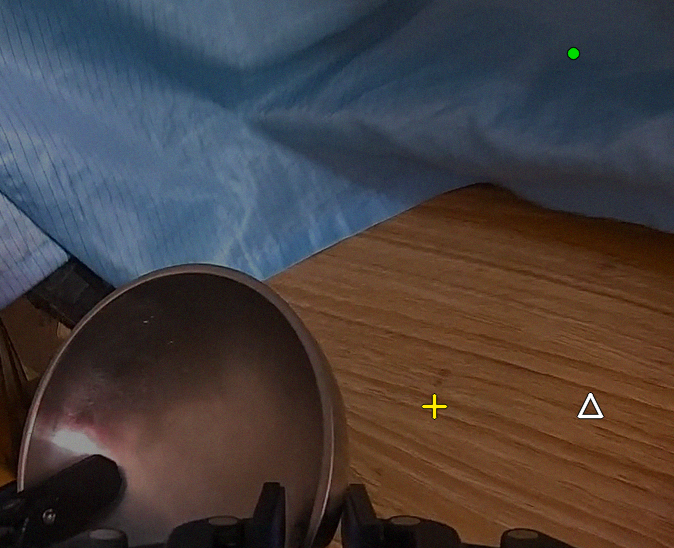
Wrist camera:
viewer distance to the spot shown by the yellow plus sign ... 218 mm
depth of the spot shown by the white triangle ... 189 mm
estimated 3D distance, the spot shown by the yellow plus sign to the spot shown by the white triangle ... 65 mm
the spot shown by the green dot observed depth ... 207 mm
